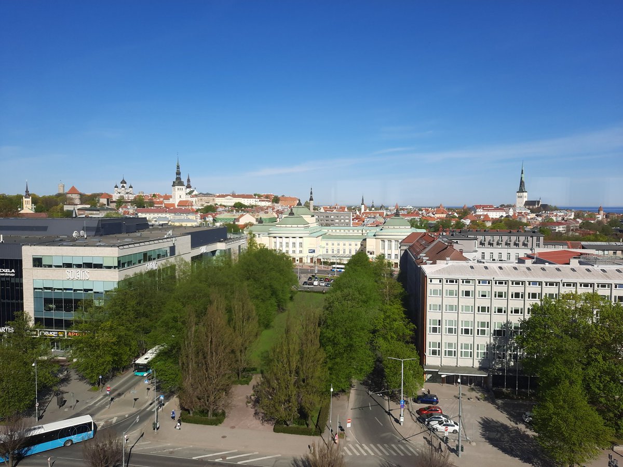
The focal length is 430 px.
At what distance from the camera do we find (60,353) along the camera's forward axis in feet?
143

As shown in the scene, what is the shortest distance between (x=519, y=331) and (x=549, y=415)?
1282 centimetres

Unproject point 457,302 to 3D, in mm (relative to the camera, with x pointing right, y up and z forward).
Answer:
(12911, -6123, 38031)

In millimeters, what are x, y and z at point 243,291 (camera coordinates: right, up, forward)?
(-6836, -5841, 43438)

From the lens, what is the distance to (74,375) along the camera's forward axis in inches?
1564

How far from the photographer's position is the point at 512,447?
91.4 feet

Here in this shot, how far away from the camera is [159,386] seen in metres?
36.9

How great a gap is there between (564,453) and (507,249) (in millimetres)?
60851

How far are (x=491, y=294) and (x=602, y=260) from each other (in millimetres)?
19174

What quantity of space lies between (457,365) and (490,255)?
1800 inches

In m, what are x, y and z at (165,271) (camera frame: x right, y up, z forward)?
(-17.14, -4.48, 50.50)

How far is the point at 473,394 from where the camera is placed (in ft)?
117

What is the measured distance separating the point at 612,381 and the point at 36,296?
50457 millimetres

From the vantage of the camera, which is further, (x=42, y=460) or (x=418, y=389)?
(x=418, y=389)

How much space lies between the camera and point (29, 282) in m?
44.3

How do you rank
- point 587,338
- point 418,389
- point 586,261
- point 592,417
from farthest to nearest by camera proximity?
point 586,261, point 418,389, point 587,338, point 592,417

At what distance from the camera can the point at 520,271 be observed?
3853 centimetres

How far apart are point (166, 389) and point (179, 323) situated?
19.0 feet

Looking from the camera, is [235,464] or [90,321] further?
[90,321]

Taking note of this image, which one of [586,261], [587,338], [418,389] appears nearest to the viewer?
[587,338]

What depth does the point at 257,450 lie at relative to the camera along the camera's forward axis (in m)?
27.5

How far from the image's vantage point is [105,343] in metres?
35.5
